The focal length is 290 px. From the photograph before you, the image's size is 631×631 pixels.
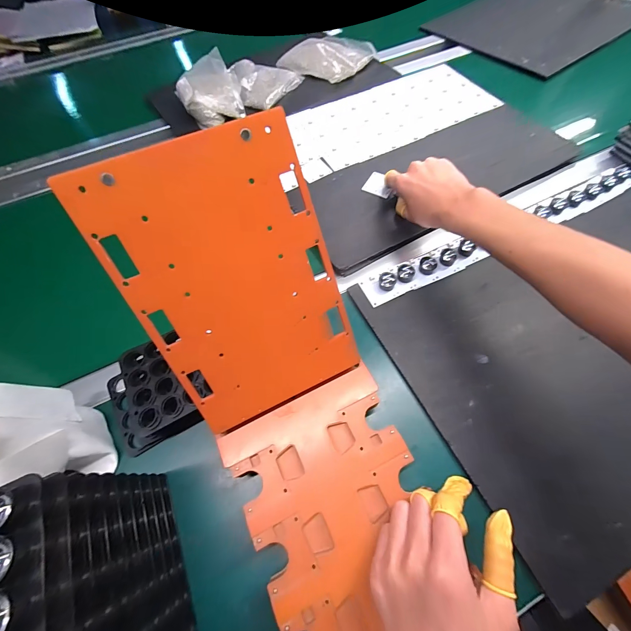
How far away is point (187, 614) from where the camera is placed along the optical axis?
253 millimetres

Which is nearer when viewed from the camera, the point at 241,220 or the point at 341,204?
the point at 241,220

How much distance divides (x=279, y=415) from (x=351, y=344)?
0.104 m

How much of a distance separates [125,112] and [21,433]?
3.488 feet

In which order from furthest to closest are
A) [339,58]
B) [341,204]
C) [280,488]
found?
1. [339,58]
2. [341,204]
3. [280,488]

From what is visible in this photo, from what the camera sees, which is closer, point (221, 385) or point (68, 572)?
point (68, 572)

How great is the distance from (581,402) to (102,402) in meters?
0.539

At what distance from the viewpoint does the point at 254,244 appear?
237 millimetres

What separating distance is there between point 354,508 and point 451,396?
0.160 metres

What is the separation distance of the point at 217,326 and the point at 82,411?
199 mm

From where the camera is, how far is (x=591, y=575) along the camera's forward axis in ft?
0.815

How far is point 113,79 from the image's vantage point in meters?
0.848

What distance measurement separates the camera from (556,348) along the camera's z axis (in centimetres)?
33.8

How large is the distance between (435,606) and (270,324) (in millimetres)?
225

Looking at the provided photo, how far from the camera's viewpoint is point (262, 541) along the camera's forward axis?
25.2 centimetres

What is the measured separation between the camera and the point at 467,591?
186 millimetres

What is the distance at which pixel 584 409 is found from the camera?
31.1cm

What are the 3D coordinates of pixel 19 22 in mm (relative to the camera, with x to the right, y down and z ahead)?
(-802, -791, 791)

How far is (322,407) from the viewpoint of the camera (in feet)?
0.994

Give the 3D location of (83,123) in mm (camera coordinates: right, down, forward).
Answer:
(-718, -594, 904)

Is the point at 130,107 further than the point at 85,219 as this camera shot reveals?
Yes

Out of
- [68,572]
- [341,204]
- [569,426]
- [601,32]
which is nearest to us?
[68,572]

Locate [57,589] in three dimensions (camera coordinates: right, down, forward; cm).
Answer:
(-13.9, 14.7, 15.7)
